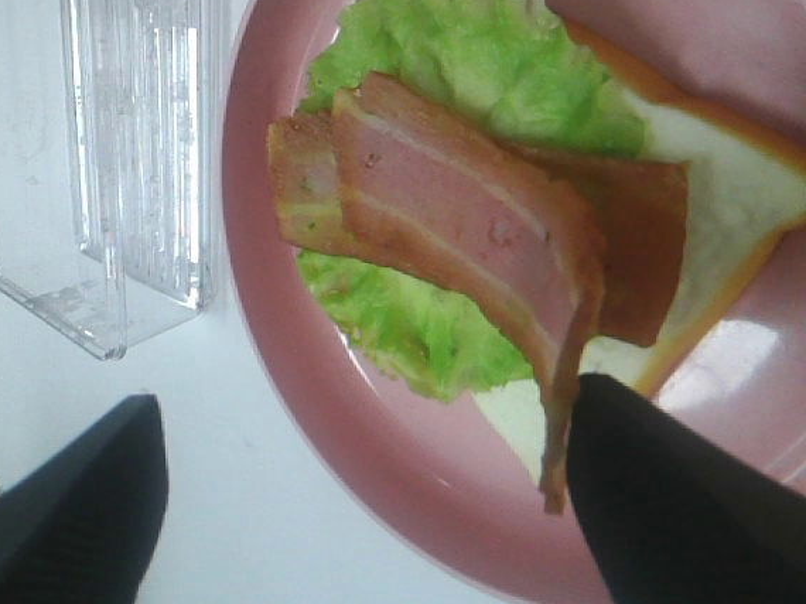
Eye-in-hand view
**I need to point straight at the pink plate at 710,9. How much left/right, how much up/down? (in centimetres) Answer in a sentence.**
Move the gripper 8.3 cm to the right and 6.6 cm up.

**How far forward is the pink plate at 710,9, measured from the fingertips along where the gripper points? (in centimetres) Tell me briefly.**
7.0 cm in the pointing direction.

